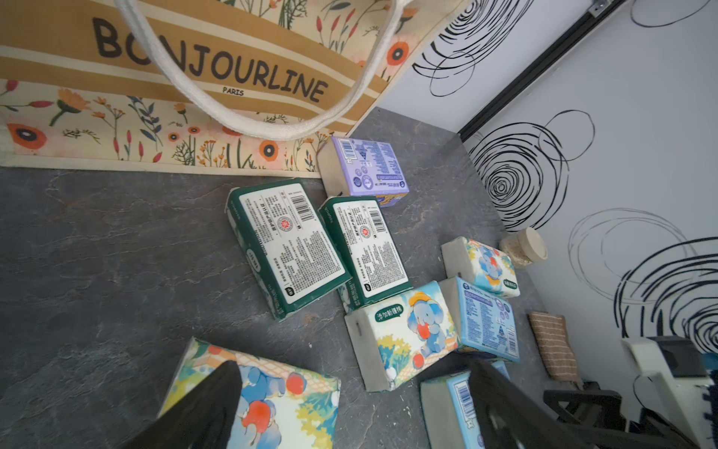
Please identify which of the purple pack at (360, 169) and the cream loop handle at (245, 125) is closest to the gripper fingertips.
(A) the cream loop handle
(B) the purple pack
A
